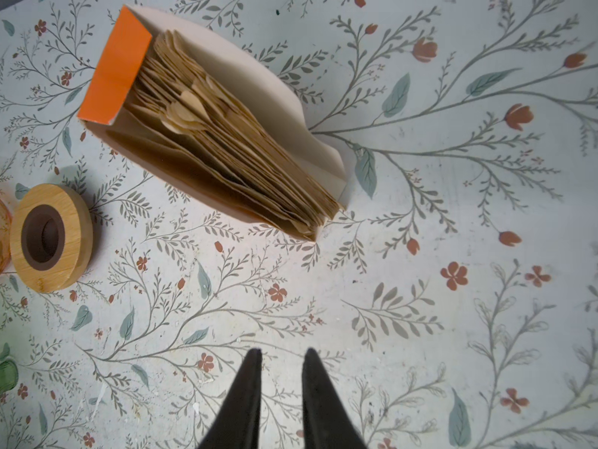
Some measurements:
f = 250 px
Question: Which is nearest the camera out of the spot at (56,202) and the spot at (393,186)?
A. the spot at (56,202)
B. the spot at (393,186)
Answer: B

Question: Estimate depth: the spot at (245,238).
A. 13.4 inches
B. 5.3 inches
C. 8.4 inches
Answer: C

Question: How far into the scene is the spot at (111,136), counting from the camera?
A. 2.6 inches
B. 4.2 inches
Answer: B

